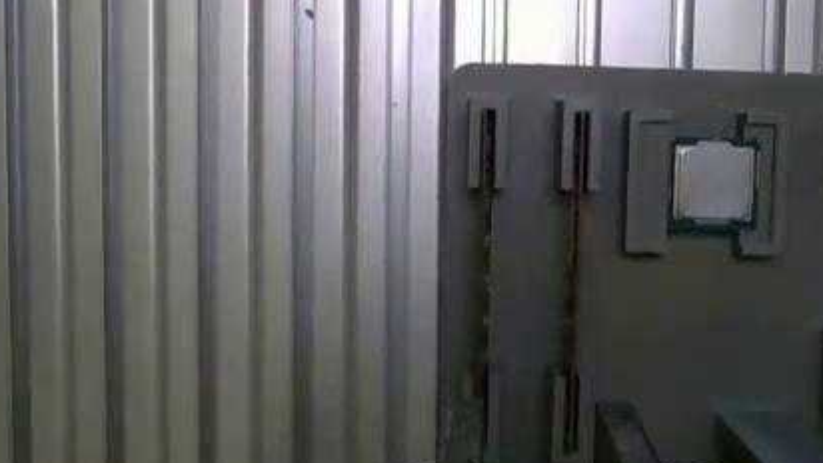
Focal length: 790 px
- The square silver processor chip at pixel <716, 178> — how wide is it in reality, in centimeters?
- ~3.3cm.
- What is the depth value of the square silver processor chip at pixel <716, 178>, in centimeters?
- ~31.3cm.
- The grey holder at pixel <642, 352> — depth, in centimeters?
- ~32.8cm.
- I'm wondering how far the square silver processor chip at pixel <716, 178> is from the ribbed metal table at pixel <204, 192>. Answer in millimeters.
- ~209mm.
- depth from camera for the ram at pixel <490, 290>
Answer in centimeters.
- ~32.5cm.
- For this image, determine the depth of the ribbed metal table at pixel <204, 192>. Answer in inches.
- ~12.9in.
